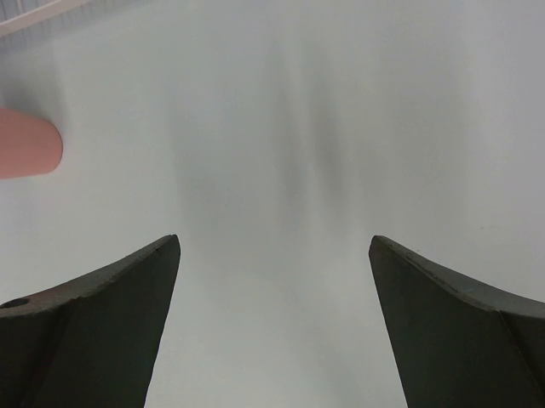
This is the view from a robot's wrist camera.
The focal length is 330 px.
pixel x=243, y=316 vs pixel x=439, y=354 nearer: pixel x=439, y=354
z offset pixel x=180, y=34 from pixel x=532, y=274 (inches): 1.8
camera proximity pixel x=71, y=196 vs pixel x=483, y=15: pixel x=483, y=15
pixel x=60, y=104 depth (from camera) (inches): 14.0
